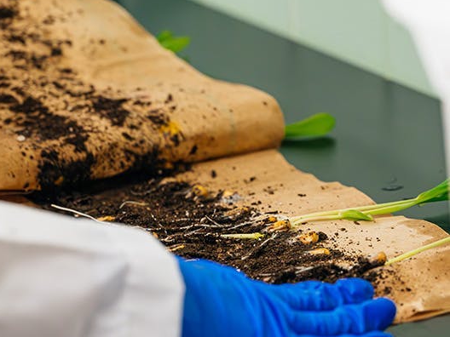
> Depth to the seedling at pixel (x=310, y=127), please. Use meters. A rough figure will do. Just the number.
1.5
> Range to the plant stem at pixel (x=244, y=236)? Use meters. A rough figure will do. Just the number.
1.2
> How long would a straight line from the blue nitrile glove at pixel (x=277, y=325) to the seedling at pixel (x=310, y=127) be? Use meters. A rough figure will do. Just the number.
0.5
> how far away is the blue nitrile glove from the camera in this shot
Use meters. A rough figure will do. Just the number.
1.0
